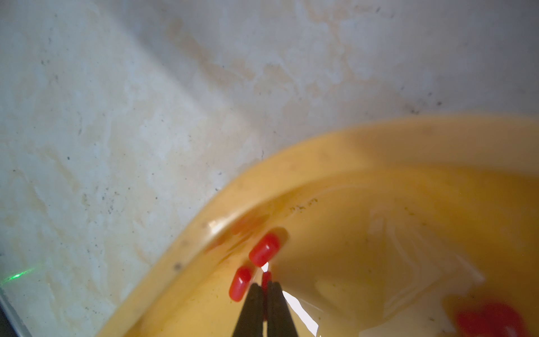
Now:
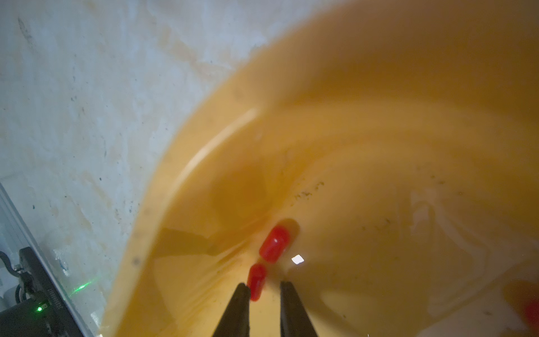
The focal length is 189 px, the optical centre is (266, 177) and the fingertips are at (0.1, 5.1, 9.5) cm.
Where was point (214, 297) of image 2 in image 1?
[193, 296]
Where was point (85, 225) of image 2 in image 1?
[37, 207]
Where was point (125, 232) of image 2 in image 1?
[93, 220]
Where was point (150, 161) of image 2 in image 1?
[138, 150]
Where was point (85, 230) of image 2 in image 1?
[37, 212]
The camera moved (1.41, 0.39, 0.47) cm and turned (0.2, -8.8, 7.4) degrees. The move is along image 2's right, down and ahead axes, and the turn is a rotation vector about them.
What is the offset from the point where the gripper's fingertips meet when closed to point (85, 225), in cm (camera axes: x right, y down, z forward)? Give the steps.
Match in image 1: (37, 207)
Lens distortion: small
Corrected for the turn = (37, 207) rotated by (-0.2, 8.8, -7.4) degrees = (102, 227)
Disparity in x = 102 - 85 = 17 px
Pixels from centre = 102 - 266 = -164 px
Depth = (focal length × move right - pixels from centre × move ahead) / disparity = (189 × 1.41 - (-164) × 0.47) / 17 = (266.49 - (-77.08)) / 17 = 343.57 / 17 = 20.2 cm
Right of the camera ≈ -19.4 cm
Down from the camera ≈ 4.8 cm
Offset = (right, down, depth) - fingertips = (-19.4, 4.8, 20.2) - (0.1, 5.1, 9.5) = (-19.5, -0.3, 10.7) cm
Between the fingers? no
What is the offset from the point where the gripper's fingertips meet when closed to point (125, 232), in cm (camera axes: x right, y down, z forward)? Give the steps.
Match in image 1: (93, 220)
Lens distortion: small
Corrected for the turn = (93, 220) rotated by (-0.2, 8.8, -7.4) degrees = (146, 234)
Disparity in x = 146 - 125 = 21 px
Pixels from centre = 146 - 266 = -120 px
Depth = (focal length × move right - pixels from centre × move ahead) / disparity = (189 × 1.41 - (-120) × 0.47) / 21 = (266.49 - (-56.4)) / 21 = 322.89 / 21 = 15.4 cm
Right of the camera ≈ -11.5 cm
Down from the camera ≈ 4.2 cm
Offset = (right, down, depth) - fingertips = (-11.5, 4.2, 15.4) - (0.1, 5.1, 9.5) = (-11.6, -0.9, 5.9) cm
Between the fingers? no
